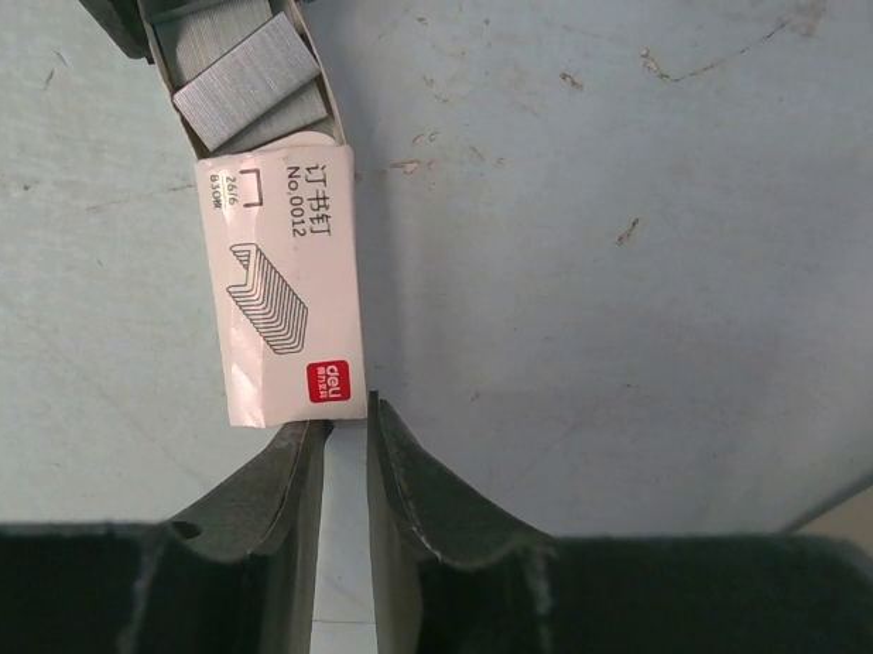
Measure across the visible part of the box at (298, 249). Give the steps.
True size: about 2.8 cm
Opposite edges: (209, 264), (354, 241)
Size in pixels = sqrt((354 - 209)^2 + (264 - 241)^2) = 147 px
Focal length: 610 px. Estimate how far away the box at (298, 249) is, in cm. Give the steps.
Depth = focal length * true size / size in pixels = 610 * 2.8 / 147 = 11.6 cm
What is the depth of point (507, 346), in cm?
15.1
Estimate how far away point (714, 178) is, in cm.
14.0
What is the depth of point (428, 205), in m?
0.137
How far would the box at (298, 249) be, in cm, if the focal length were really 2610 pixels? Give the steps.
Depth = focal length * true size / size in pixels = 2610 * 2.8 / 147 = 49.7 cm
